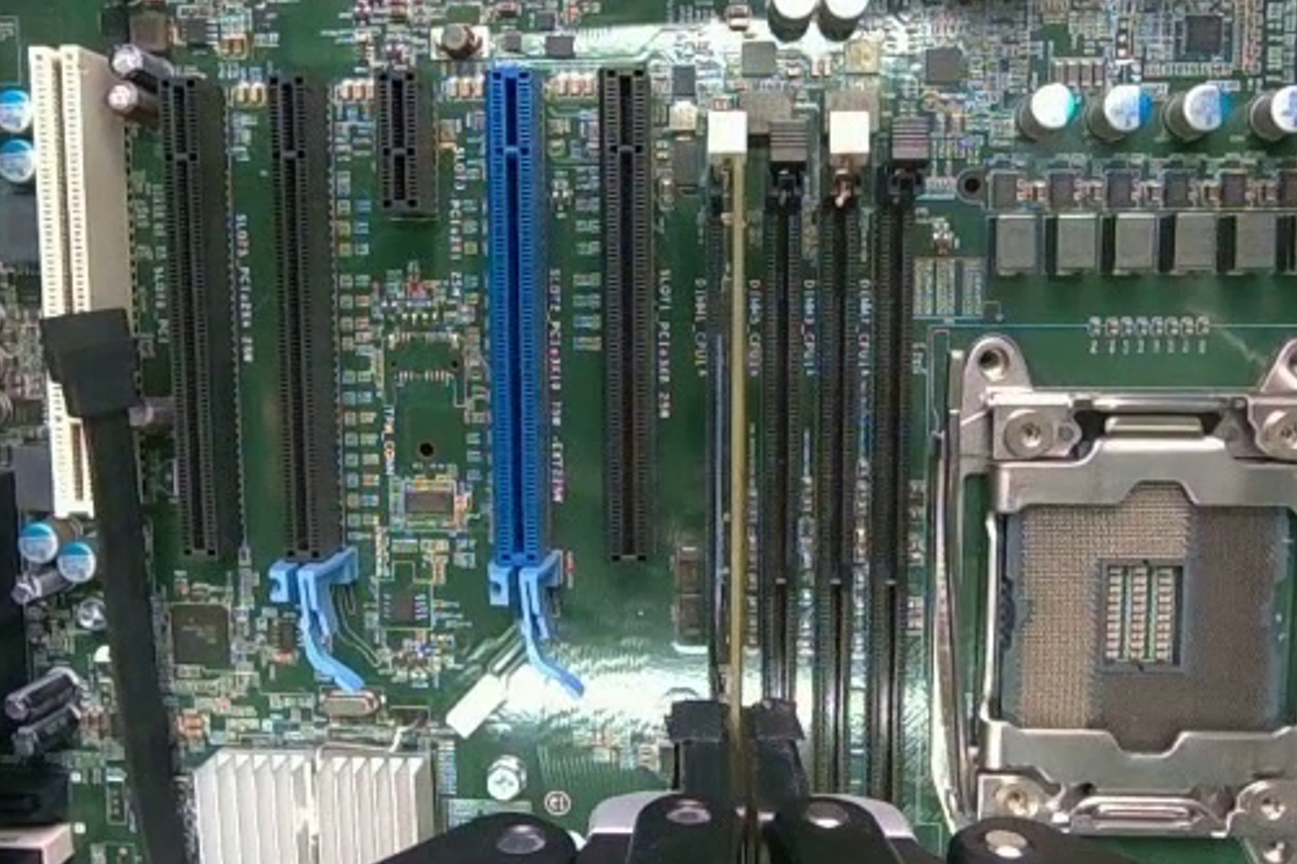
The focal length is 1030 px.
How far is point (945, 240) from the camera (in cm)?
18.7
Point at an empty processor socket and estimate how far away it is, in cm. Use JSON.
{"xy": [1140, 611], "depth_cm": 18.9}
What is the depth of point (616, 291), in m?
0.189
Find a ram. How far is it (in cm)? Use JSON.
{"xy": [732, 429], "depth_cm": 18.3}
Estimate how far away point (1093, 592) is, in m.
0.189
